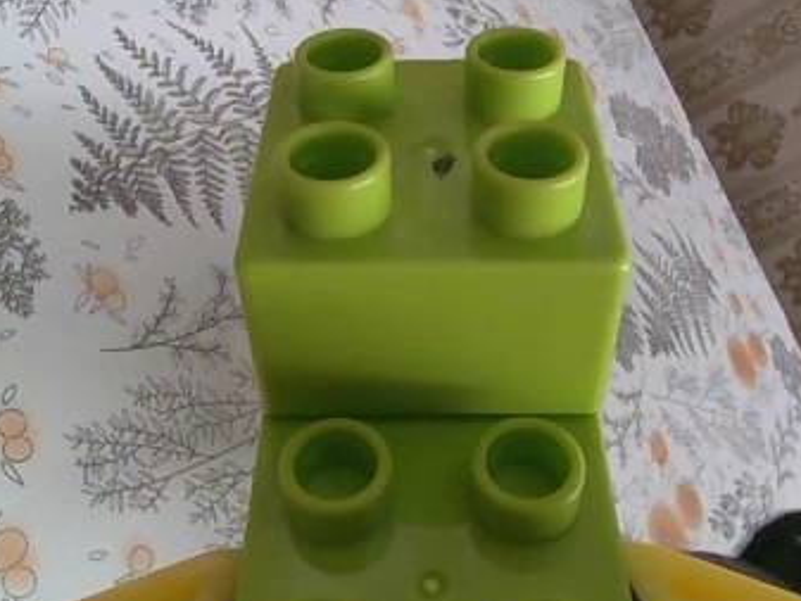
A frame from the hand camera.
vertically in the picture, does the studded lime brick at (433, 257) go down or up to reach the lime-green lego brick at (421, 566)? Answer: down
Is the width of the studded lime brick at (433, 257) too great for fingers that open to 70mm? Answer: no
